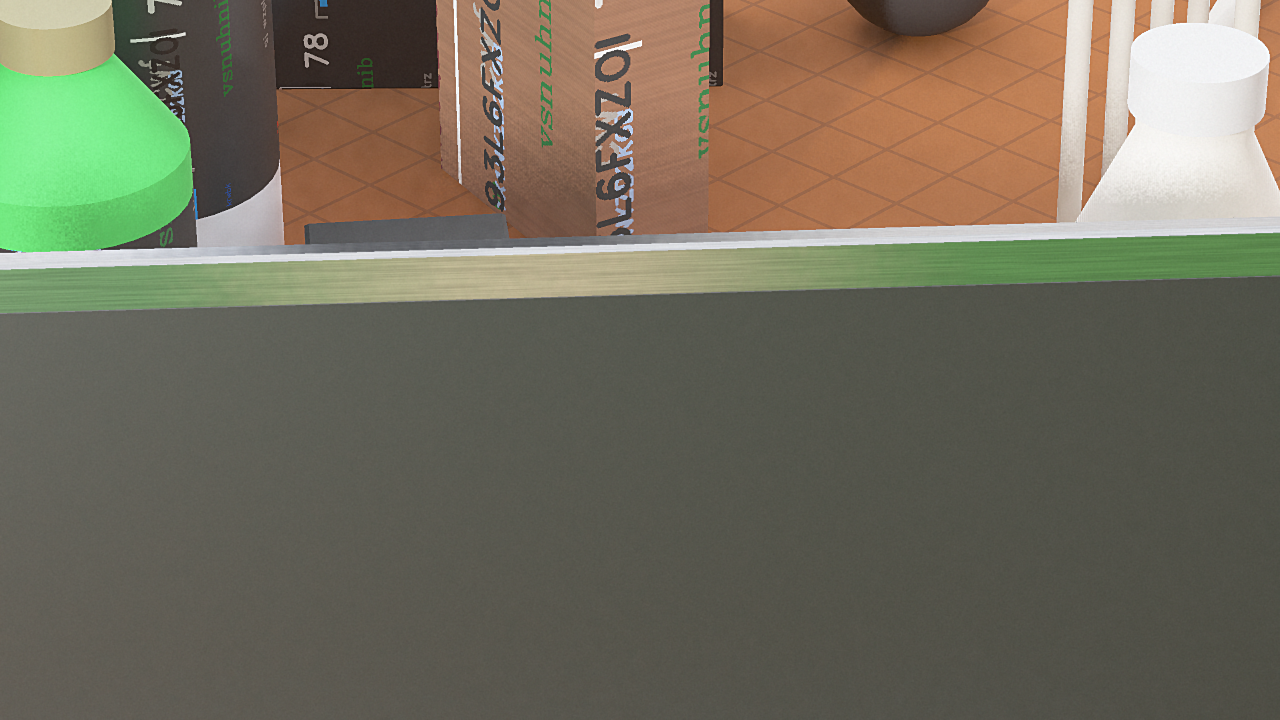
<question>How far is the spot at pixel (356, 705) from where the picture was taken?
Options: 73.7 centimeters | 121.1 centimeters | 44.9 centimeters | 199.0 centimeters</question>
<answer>73.7 centimeters</answer>
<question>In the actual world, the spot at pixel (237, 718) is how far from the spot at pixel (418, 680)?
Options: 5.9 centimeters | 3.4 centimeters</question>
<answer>3.4 centimeters</answer>
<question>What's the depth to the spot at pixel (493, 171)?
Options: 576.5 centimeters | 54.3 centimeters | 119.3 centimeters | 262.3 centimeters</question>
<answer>119.3 centimeters</answer>
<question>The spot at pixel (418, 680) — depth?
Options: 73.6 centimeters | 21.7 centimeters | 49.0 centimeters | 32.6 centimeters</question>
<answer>73.6 centimeters</answer>
